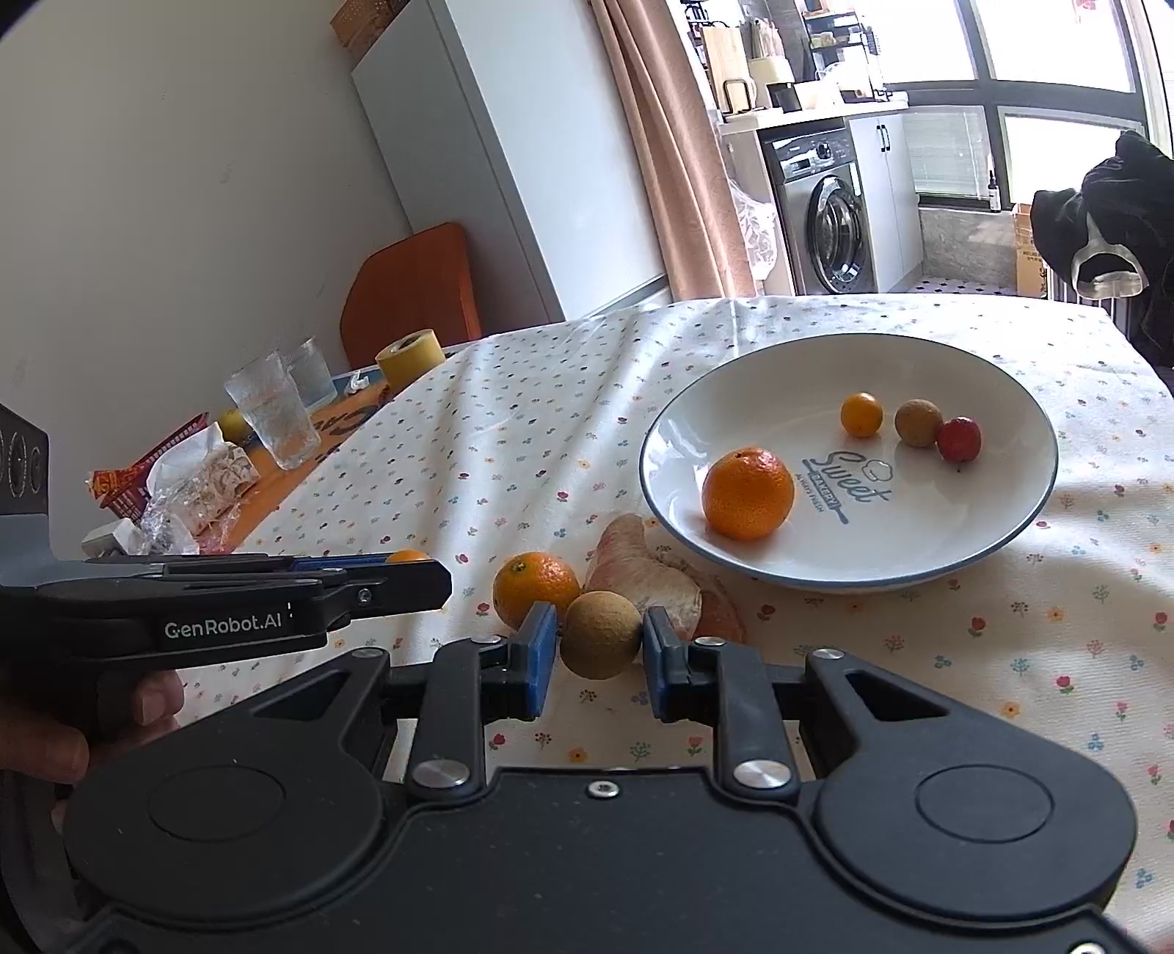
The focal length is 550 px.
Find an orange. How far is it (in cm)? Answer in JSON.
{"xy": [748, 492], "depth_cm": 23.2}
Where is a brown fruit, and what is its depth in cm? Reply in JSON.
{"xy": [601, 630], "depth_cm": 12.4}
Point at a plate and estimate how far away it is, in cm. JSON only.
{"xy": [882, 514], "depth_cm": 23.3}
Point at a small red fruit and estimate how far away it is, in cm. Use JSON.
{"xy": [960, 439], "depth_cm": 23.0}
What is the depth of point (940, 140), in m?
1.884
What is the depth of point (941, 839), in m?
0.039
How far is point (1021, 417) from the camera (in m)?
0.209
